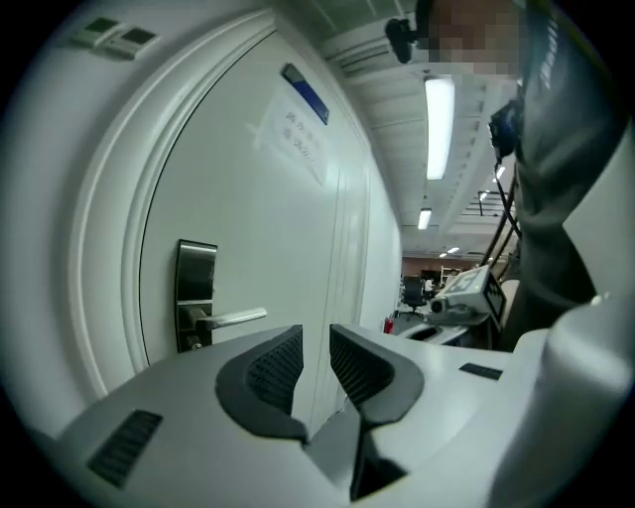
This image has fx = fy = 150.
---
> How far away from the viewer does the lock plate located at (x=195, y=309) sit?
~8.4 inches
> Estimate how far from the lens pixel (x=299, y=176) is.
~17.2 inches
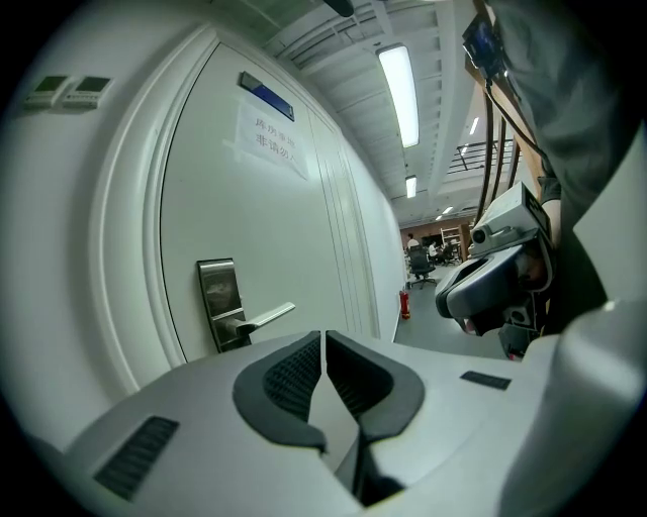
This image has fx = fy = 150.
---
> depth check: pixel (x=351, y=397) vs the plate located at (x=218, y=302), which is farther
The plate located at (x=218, y=302)
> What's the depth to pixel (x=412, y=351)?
~2.4 inches
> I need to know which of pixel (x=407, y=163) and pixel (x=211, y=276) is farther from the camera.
Pixel (x=407, y=163)
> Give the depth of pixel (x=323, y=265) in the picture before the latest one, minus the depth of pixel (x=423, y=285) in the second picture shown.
-110.3 inches
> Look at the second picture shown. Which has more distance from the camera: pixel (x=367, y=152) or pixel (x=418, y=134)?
Pixel (x=367, y=152)
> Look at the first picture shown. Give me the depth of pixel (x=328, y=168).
~22.9 inches
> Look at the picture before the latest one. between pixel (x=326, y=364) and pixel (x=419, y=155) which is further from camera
Pixel (x=419, y=155)
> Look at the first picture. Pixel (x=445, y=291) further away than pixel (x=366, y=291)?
No
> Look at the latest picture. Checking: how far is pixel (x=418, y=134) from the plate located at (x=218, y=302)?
~81.9 inches
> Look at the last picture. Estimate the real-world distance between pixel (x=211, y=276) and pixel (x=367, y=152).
~101.2 inches
